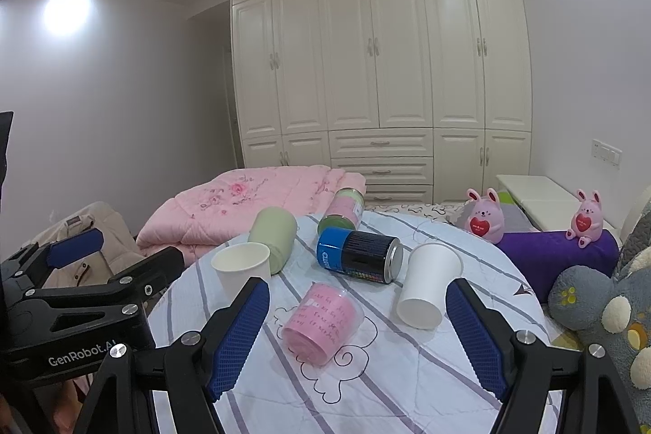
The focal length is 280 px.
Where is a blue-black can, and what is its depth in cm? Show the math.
Pixel: (367, 255)
Edges: (355, 276), (364, 231)
Apparent size = sqrt((364 - 355)^2 + (276 - 231)^2) = 46 px
Real size: about 6.3 cm
Depth = focal length * real size / apparent size = 280 * 6.3 / 46 = 38.3 cm
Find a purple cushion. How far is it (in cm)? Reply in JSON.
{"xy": [540, 255], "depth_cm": 63.6}
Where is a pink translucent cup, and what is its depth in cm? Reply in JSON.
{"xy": [327, 317], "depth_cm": 25.1}
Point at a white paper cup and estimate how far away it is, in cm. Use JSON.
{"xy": [434, 263], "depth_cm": 30.3}
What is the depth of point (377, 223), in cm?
54.4
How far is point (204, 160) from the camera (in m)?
2.993
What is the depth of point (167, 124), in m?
2.338
